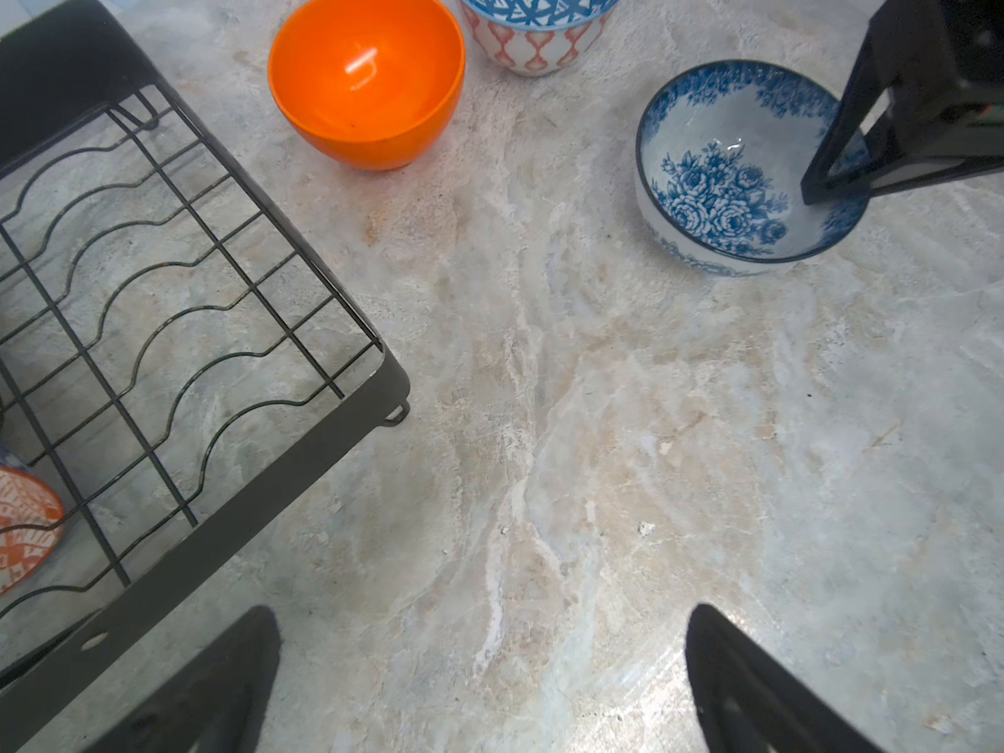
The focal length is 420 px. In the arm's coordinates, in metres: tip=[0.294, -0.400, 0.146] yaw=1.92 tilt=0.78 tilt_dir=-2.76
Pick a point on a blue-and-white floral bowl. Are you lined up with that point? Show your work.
Blue-and-white floral bowl: pixel (732, 129)
Where the gripper would land if it went straight down: (487, 577)
Error right in the picture ≈ 0.155 m
Error up in the picture ≈ 0.238 m
Picture right, in the arm's axes = (cos(yaw), sin(yaw)) = (cos(1.92), sin(1.92)) = (-0.342, 0.940)
Picture up, in the arm's axes = (-sin(yaw), cos(yaw)) = (-0.940, -0.342)
Move = error right · picture right + error up · picture up = 0.155 · (-0.342, 0.940) + 0.238 · (-0.940, -0.342) = (-0.277, 0.064) m
Target = tip + move = (0.294, -0.400) + (-0.277, 0.064) = (0.017, -0.336) m
Length of the move = √((-0.277)² + 0.064²) = 0.284 m
Lined up (within 0.02 m)? 0.284 ≥ 0.02, so no
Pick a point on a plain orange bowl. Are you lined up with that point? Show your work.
Plain orange bowl: pixel (368, 61)
Where the gripper would land if it went straight down: (487, 577)
Error right in the picture ≈ -0.070 m
Error up in the picture ≈ 0.286 m
Picture right, in the arm's axes = (cos(yaw), sin(yaw)) = (cos(1.92), sin(1.92)) = (-0.342, 0.940)
Picture up, in the arm's axes = (-sin(yaw), cos(yaw)) = (-0.940, -0.342)
Move = error right · picture right + error up · picture up = -0.070 · (-0.342, 0.940) + 0.286 · (-0.940, -0.342) = (-0.245, -0.164) m
Target = tip + move = (0.294, -0.400) + (-0.245, -0.164) = (0.049, -0.564) m
Length of the move = √((-0.245)² + (-0.164)²) = 0.295 m
Lined up (within 0.02 m)? 0.295 ≥ 0.02, so no
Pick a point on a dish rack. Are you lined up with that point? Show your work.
Dish rack: pixel (176, 349)
Where the gripper would land if it went straight down: (487, 577)
Error right in the picture ≈ -0.186 m
Error up in the picture ≈ 0.121 m
Picture right, in the arm's axes = (cos(yaw), sin(yaw)) = (cos(1.92), sin(1.92)) = (-0.342, 0.940)
Picture up, in the arm's axes = (-sin(yaw), cos(yaw)) = (-0.940, -0.342)
Move = error right · picture right + error up · picture up = -0.186 · (-0.342, 0.940) + 0.121 · (-0.940, -0.342) = (-0.050, -0.216) m
Target = tip + move = (0.294, -0.400) + (-0.050, -0.216) = (0.244, -0.616) m
Length of the move = √((-0.050)² + (-0.216)²) = 0.222 m
Lined up (within 0.02 m)? 0.222 ≥ 0.02, so no
